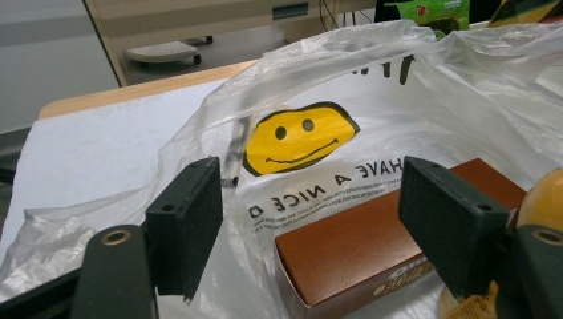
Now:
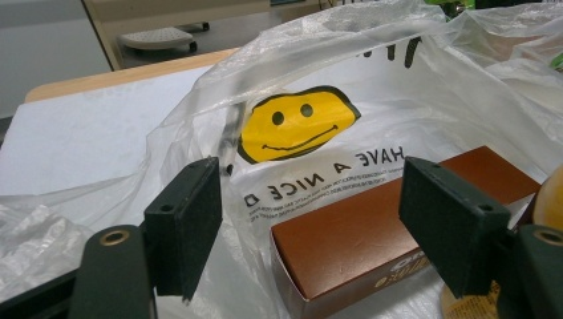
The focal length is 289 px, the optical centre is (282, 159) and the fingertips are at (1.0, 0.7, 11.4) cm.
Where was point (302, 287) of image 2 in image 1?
[304, 294]
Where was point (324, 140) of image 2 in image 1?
[325, 153]
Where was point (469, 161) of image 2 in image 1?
[464, 171]
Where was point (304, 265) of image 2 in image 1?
[306, 273]
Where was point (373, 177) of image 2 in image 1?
[372, 189]
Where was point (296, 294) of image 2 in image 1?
[298, 301]
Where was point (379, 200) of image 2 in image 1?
[377, 210]
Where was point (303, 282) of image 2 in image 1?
[304, 290]
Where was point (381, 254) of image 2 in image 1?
[379, 263]
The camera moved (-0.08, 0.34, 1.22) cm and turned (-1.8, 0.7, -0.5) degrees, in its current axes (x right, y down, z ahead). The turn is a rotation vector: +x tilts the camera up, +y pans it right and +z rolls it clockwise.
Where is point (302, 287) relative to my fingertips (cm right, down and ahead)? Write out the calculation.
Same point in image 1: (304, 294)
Lens distortion: small
With the camera's turn undone = (304, 294) rotated by (1.8, -0.7, 0.5) degrees = (299, 283)
Parallax in y = 283 - 287 = -4 px, too small to triangulate
Depth by eye ~ 15.0 cm
Right of the camera = (x - centre x) * depth / focal length = (302 - 282) * 15.0 / 289 = 1.0 cm
Down from the camera = (y - centre y) * depth / focal length = (287 - 159) * 15.0 / 289 = 6.6 cm
From the fingertips = (right, down, depth) - fingertips = (1.0, 6.6, 15.0) - (1.0, 0.7, 11.4) = (0.0, 5.9, 3.6) cm
Between the fingers? no
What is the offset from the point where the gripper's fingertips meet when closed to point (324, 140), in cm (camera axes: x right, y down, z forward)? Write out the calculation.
Same point in image 1: (325, 153)
Lens distortion: small
With the camera's turn undone = (325, 153) rotated by (1.8, -0.7, 0.5) degrees = (322, 144)
Parallax in y = 144 - 140 = 4 px, too small to triangulate
Depth by eye ~ 28.0 cm
Right of the camera = (x - centre x) * depth / focal length = (324 - 282) * 28.0 / 289 = 4.1 cm
Down from the camera = (y - centre y) * depth / focal length = (140 - 159) * 28.0 / 289 = -1.8 cm
From the fingertips = (right, down, depth) - fingertips = (4.1, -1.8, 28.0) - (1.0, 0.7, 11.4) = (3.1, -2.5, 16.6) cm
Between the fingers? no
